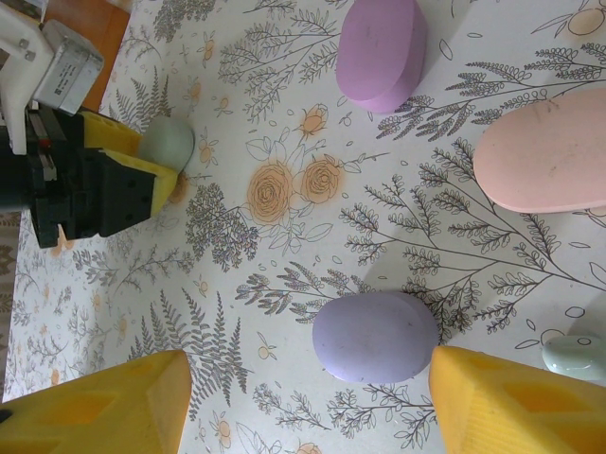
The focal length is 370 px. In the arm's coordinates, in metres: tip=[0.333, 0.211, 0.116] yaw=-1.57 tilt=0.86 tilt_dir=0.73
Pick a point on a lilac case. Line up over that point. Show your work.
Lilac case: at (376, 336)
Spot straight below the gripper: (423, 334)
Error right in the picture ≈ -0.020 m
Error up in the picture ≈ -0.002 m
Picture right, in the arm's axes = (cos(yaw), sin(yaw)) = (cos(-1.57), sin(-1.57)) = (0.001, -1.000)
Picture up, in the arm's axes = (-sin(yaw), cos(yaw)) = (1.000, 0.001)
Move = error right × picture right + error up × picture up = -0.020 × (0.001, -1.000) + (-0.002) × (1.000, 0.001) = (-0.002, 0.020) m
Goal = tip + move = (0.333, 0.211) + (-0.002, 0.020) = (0.331, 0.231) m
Distance to move = √((-0.002)² + 0.020²) = 0.02010 m
Lined up already (within 0.02 m)? 0.02010 ≥ 0.02, so no
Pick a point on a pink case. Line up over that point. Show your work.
Pink case: at (544, 151)
Spot straight below the gripper: (423, 334)
Error right in the picture ≈ 0.051 m
Error up in the picture ≈ 0.066 m
Picture right, in the arm's axes = (cos(yaw), sin(yaw)) = (cos(-1.57), sin(-1.57)) = (0.001, -1.000)
Picture up, in the arm's axes = (-sin(yaw), cos(yaw)) = (1.000, 0.001)
Move = error right × picture right + error up × picture up = 0.051 × (0.001, -1.000) + 0.066 × (1.000, 0.001) = (0.066, -0.051) m
Goal = tip + move = (0.333, 0.211) + (0.066, -0.051) = (0.399, 0.160) m
Distance to move = √(0.066² + (-0.051)²) = 0.083 m
Lined up already (within 0.02 m)? 0.083 ≥ 0.02, so no
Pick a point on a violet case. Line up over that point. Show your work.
Violet case: at (382, 49)
Spot straight below the gripper: (423, 334)
Error right in the picture ≈ -0.007 m
Error up in the picture ≈ 0.131 m
Picture right, in the arm's axes = (cos(yaw), sin(yaw)) = (cos(-1.57), sin(-1.57)) = (0.001, -1.000)
Picture up, in the arm's axes = (-sin(yaw), cos(yaw)) = (1.000, 0.001)
Move = error right × picture right + error up × picture up = -0.007 × (0.001, -1.000) + 0.131 × (1.000, 0.001) = (0.131, 0.007) m
Goal = tip + move = (0.333, 0.211) + (0.131, 0.007) = (0.464, 0.218) m
Distance to move = √(0.131² + 0.007²) = 0.131 m
Lined up already (within 0.02 m)? 0.131 ≥ 0.02, so no
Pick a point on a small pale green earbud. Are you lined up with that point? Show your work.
Small pale green earbud: at (576, 355)
Spot straight below the gripper: (423, 334)
Error right in the picture ≈ 0.052 m
Error up in the picture ≈ -0.007 m
Picture right, in the arm's axes = (cos(yaw), sin(yaw)) = (cos(-1.57), sin(-1.57)) = (0.001, -1.000)
Picture up, in the arm's axes = (-sin(yaw), cos(yaw)) = (1.000, 0.001)
Move = error right × picture right + error up × picture up = 0.052 × (0.001, -1.000) + (-0.007) × (1.000, 0.001) = (-0.007, -0.052) m
Goal = tip + move = (0.333, 0.211) + (-0.007, -0.052) = (0.326, 0.159) m
Distance to move = √((-0.007)² + (-0.052)²) = 0.052 m
Lined up (within 0.02 m)? 0.052 ≥ 0.02, so no
